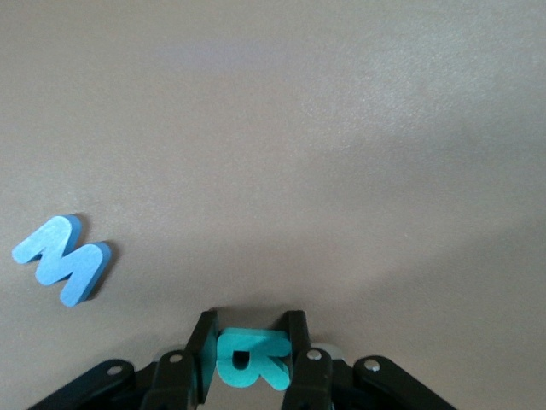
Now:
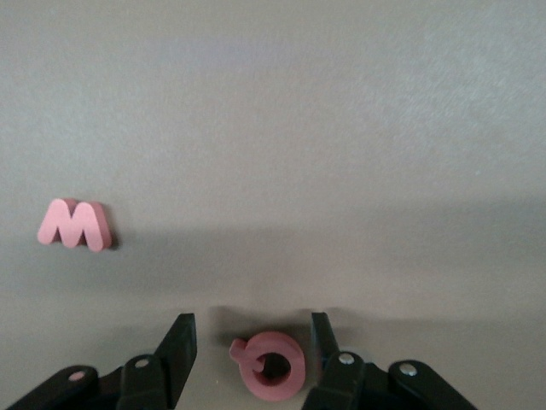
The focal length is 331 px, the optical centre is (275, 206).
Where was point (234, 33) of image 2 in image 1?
[128, 329]
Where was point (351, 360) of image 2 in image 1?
on the gripper
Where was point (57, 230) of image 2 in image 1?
out of view
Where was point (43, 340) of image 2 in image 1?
out of view
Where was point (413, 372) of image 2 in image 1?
on the gripper
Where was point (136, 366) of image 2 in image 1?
on the gripper
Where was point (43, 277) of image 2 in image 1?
out of view
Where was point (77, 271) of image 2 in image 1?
out of view
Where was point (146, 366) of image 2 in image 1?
on the gripper
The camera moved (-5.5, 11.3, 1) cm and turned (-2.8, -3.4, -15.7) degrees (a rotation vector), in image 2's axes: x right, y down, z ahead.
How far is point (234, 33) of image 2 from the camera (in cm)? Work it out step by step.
In image 1: (128, 329)
Lens distortion: small
Without the rotation = (128, 329) rotated by (2.8, 3.4, 15.7) degrees = (128, 268)
Shift in y = 268 - 33 = 235 px
Pixels from centre = 268 - 206 = 62 px
Depth = (focal length × move down - pixels from centre × move ahead) / shift = (331 × 11.3 - 62 × 1) / 235 = (3740.3 - 62) / 235 = 3678.3 / 235 = 15.7 cm
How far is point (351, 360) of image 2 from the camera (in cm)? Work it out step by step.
In image 1: it moves with the camera, so can't triangulate
Estimated depth ≈ 11.1 cm
